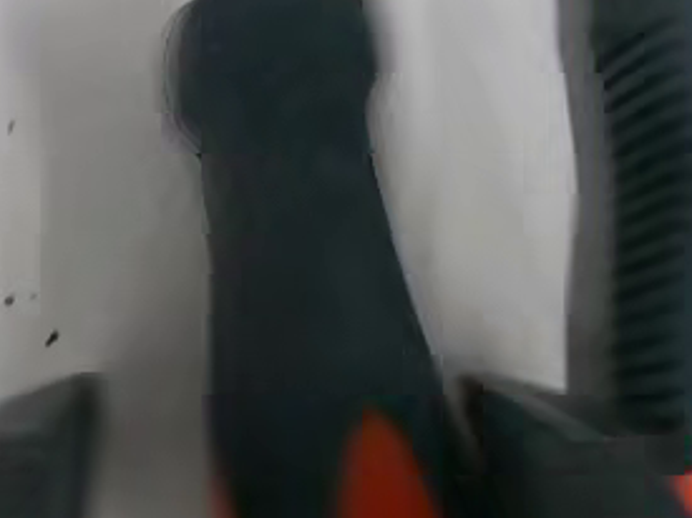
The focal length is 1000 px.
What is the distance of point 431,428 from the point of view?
9.2 cm

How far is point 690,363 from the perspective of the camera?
0.100 m

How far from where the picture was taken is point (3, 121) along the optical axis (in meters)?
0.107

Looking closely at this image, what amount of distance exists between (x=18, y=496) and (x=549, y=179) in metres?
0.072

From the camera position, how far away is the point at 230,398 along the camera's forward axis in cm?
9.1

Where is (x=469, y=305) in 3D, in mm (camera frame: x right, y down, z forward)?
(13, 5, 113)

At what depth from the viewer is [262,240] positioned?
9.4 centimetres

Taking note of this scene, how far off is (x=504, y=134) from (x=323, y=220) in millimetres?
34

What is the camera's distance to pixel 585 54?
0.388 ft

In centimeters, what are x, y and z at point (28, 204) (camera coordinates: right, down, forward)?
(-3.4, -0.6, 10.5)

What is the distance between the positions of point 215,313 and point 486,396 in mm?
28

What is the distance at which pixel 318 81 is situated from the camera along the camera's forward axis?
101 millimetres

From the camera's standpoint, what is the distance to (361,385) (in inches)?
3.50

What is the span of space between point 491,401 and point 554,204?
3.0 cm

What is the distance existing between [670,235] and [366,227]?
0.104 ft

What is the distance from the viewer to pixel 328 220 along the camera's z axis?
3.74 inches

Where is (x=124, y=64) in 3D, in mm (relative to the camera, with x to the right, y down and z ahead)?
(-25, -22, 111)
